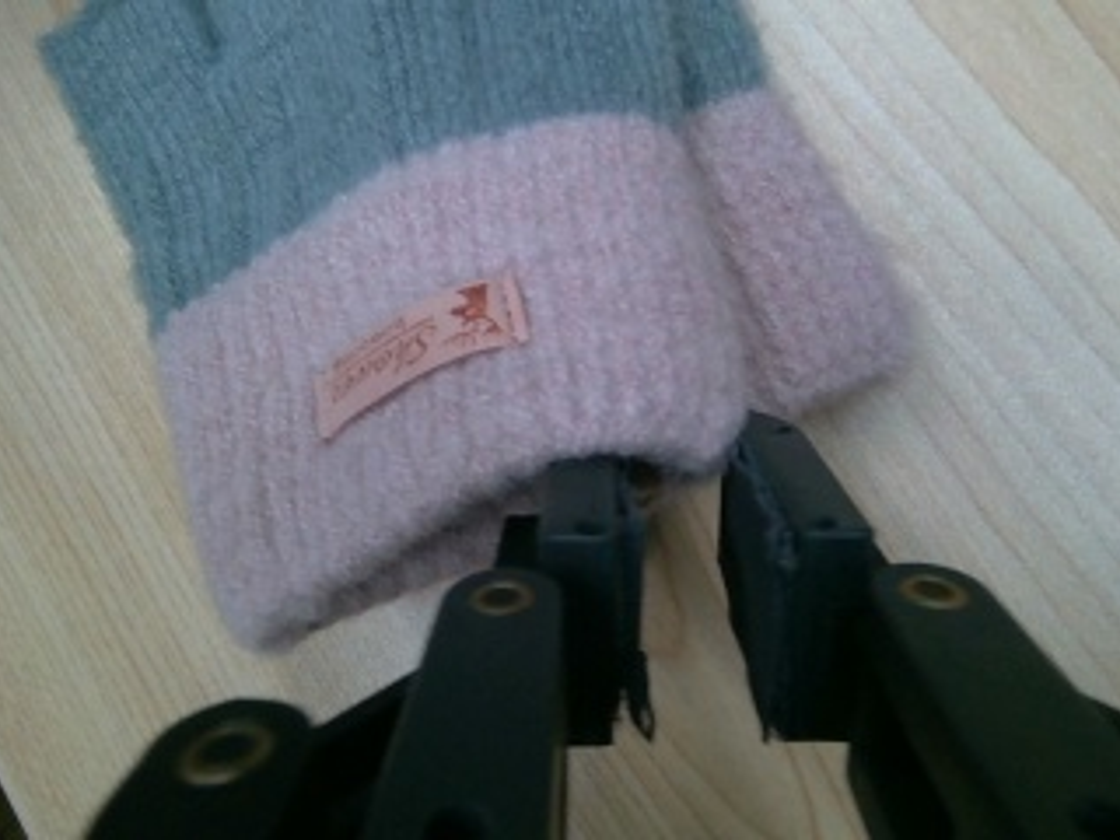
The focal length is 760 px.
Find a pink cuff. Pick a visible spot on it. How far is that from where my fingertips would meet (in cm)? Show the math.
Where the fingertips would meet: at (664, 464), depth ≈ 11.2 cm
Pink cuff: at (442, 351), depth ≈ 8.6 cm
Ahead = object depth - fingertip depth = 8.6 - 11.2 = -2.6 cm
Right of the fingertips ≈ -2.7 cm
Down from the fingertips ≈ -1.4 cm
Distance = sqrt(ahead^2 + right^2 + down^2) = sqrt((-2.6)^2 + (-2.7)^2 + (-1.4)^2) = 4.0 cm
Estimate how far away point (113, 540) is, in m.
0.138
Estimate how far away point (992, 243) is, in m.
0.128
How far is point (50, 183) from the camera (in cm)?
14.5
